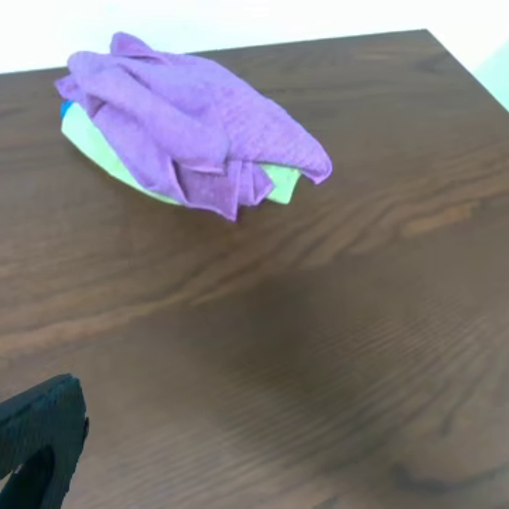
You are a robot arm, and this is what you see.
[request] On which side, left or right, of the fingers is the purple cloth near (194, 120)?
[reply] Left.
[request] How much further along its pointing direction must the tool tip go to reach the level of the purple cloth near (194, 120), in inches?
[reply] 13.1in.
